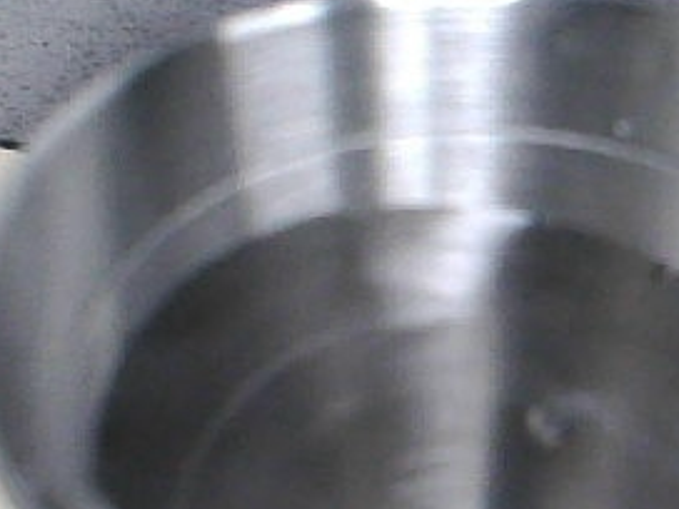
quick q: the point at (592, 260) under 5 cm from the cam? no
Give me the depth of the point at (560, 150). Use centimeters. 13.2 cm
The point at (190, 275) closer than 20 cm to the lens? yes
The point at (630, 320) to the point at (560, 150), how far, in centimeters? 2.0 cm
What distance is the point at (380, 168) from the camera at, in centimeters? 13.3 cm
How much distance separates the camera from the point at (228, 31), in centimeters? 12.0 cm
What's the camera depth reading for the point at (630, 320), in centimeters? 13.3 cm
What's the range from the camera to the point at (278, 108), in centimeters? 12.5 cm
